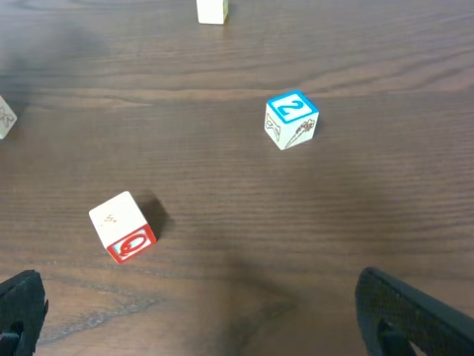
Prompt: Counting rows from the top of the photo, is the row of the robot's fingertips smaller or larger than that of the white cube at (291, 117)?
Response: larger

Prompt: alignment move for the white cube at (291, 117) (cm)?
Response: right: 7.0 cm, up: 1.3 cm

